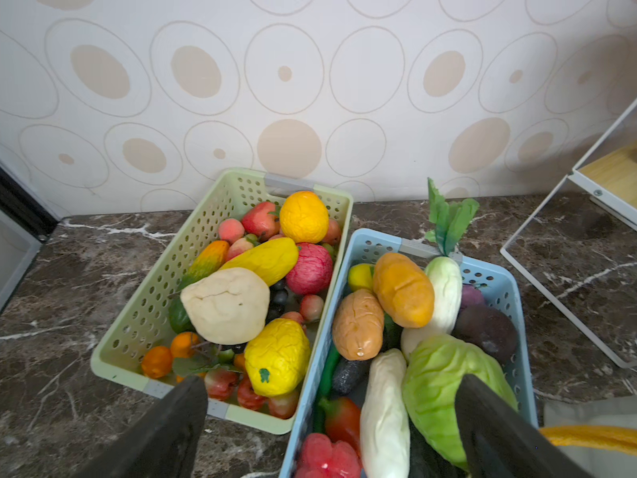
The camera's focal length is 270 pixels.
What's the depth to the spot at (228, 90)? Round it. 37 cm from the camera.
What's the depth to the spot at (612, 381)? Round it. 33 cm from the camera.
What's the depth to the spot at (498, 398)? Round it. 8 cm from the camera.
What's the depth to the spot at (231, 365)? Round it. 32 cm from the camera.
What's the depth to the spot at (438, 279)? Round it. 31 cm from the camera.
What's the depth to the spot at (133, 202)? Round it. 49 cm from the camera.
